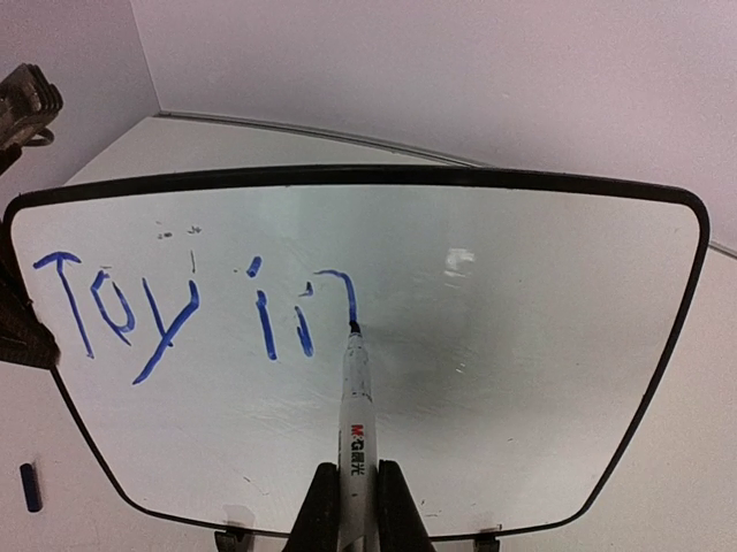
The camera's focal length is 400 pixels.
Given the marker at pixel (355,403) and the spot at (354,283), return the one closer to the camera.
The marker at pixel (355,403)
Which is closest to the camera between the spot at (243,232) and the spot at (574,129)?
The spot at (243,232)
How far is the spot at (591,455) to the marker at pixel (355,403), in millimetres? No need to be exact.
150 mm
